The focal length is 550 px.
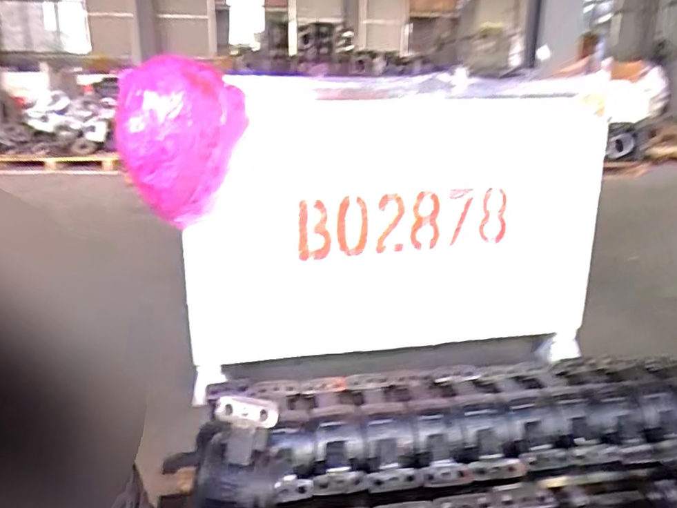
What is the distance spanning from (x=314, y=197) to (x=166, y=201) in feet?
1.104

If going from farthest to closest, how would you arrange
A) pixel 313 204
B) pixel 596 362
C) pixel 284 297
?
pixel 284 297 > pixel 313 204 > pixel 596 362

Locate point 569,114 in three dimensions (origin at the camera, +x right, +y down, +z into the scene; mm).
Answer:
(544, -327, 1283)

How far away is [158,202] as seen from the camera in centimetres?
102.5

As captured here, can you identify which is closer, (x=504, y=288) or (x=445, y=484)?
(x=445, y=484)

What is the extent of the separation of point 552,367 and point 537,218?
51.6 centimetres

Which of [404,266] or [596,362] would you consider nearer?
[596,362]

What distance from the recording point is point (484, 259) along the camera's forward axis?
1.362m

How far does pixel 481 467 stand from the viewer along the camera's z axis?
860mm

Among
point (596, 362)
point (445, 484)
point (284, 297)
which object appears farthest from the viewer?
point (284, 297)

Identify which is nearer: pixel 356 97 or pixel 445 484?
pixel 445 484

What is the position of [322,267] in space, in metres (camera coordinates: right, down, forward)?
(-0.038, 0.032, 1.297)

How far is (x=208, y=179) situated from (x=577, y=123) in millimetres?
891

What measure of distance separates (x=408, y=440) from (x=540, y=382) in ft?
0.980

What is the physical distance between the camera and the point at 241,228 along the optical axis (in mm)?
1253

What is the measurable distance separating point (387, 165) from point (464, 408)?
0.563 m

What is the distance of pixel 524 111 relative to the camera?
4.152ft

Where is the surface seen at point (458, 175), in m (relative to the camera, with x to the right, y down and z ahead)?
(0.275, -0.180, 1.251)

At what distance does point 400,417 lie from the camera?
90.3cm

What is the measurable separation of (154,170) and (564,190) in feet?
3.353

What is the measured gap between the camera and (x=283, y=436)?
0.867 m

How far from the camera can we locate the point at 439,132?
4.005 feet

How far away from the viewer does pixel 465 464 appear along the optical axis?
0.863m
